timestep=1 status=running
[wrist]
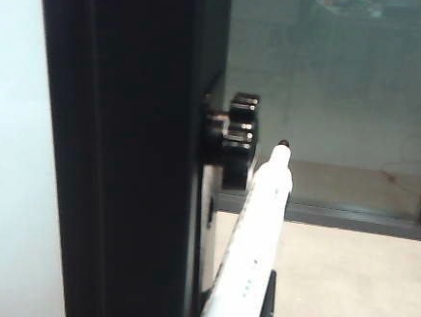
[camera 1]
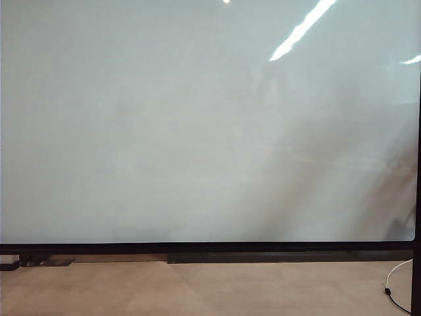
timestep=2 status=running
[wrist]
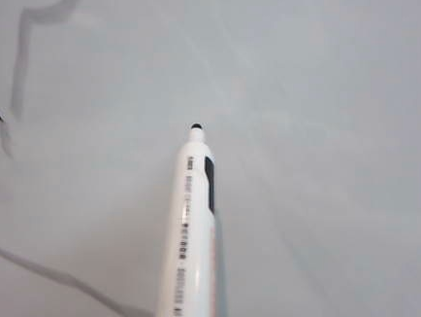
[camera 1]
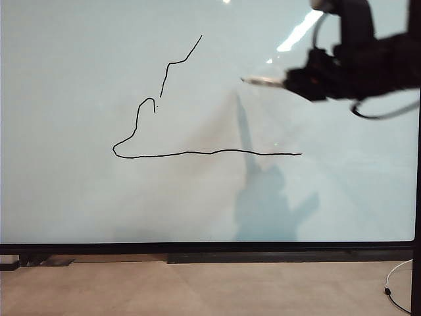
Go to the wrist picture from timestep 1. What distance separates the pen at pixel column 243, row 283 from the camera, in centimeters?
The pen at pixel column 243, row 283 sits 12.2 cm from the camera.
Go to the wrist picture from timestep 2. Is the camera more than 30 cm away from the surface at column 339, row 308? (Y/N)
N
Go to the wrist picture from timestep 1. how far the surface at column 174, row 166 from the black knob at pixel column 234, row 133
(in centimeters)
The surface at column 174, row 166 and the black knob at pixel column 234, row 133 sit about 1.5 cm from each other.
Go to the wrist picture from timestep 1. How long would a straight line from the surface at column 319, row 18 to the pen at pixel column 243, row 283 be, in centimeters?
In the real scene, the surface at column 319, row 18 and the pen at pixel column 243, row 283 are separated by 158.2 cm, point to point.
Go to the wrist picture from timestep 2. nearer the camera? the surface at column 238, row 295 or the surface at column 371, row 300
Comparing how far the surface at column 238, row 295 and the surface at column 371, row 300 are from the camera, the nearer is the surface at column 371, row 300.
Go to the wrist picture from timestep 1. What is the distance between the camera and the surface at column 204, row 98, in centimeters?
In camera coordinates, the surface at column 204, row 98 has a depth of 9.2 cm.
